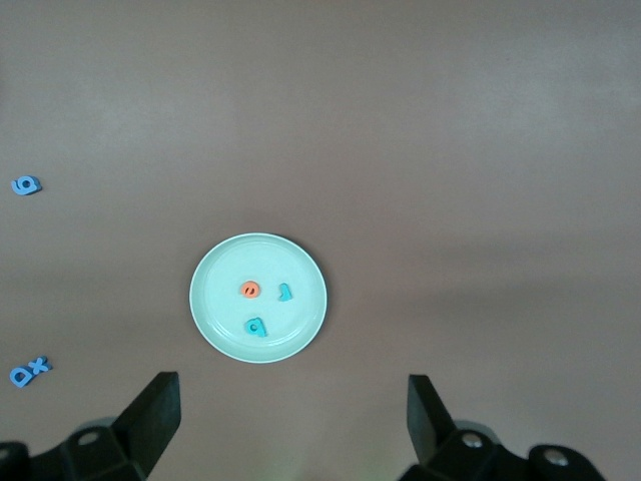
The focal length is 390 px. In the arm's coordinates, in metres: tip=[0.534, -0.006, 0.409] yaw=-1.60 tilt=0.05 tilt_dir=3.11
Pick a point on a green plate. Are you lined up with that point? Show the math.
Green plate: at (267, 326)
Going straight down, the gripper lands at: (312, 235)
Gap right in the image ≈ -0.071 m
Gap up in the image ≈ -0.139 m
Image right, in the arm's axes = (cos(yaw), sin(yaw)) = (cos(-1.60), sin(-1.60)) = (-0.029, -1.000)
Image up, in the arm's axes = (-sin(yaw), cos(yaw)) = (1.000, -0.029)
Move = gap right * image right + gap up * image up = -0.071 * (-0.029, -1.000) + (-0.139) * (1.000, -0.029) = (-0.137, 0.075) m
Target = tip + move = (0.534, -0.006) + (-0.137, 0.075) = (0.397, 0.069) m
Distance to move = sqrt((-0.137)^2 + 0.075^2) = 0.156 m
Lined up (within 0.02 m)? 0.156 >= 0.02, so no
